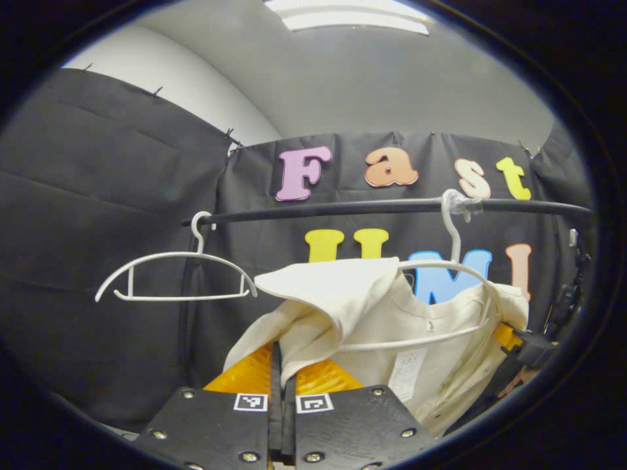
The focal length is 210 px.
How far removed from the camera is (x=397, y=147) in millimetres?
864

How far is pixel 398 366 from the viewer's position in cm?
16.3

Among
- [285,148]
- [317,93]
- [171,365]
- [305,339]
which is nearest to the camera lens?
[305,339]

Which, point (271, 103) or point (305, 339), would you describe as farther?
point (271, 103)

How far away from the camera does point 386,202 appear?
25.7cm

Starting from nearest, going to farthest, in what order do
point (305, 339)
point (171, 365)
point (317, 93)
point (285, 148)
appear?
point (305, 339) → point (171, 365) → point (285, 148) → point (317, 93)

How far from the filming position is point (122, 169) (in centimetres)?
56.0

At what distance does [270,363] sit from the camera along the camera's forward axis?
0.096 metres

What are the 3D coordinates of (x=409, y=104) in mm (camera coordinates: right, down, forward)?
(1052, -1492, 1570)

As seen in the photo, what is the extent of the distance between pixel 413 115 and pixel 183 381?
309.4 cm

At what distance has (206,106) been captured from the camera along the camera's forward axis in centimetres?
111.3

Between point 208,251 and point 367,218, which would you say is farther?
point 208,251

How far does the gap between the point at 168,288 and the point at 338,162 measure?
1.045 m

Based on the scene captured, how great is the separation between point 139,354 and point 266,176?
1.185 meters

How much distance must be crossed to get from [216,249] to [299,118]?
76.62 inches

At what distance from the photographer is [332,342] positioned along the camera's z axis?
0.115m

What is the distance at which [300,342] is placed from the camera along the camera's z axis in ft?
0.376

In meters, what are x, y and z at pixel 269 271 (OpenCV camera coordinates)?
(-0.183, 0.174, 0.850)

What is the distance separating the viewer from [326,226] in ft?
2.761

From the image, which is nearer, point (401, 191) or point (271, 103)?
point (401, 191)

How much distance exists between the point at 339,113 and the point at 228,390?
2.430 meters

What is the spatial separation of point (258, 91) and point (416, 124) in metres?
1.729

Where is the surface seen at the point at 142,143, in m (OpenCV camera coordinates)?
(-0.765, -0.501, 0.632)
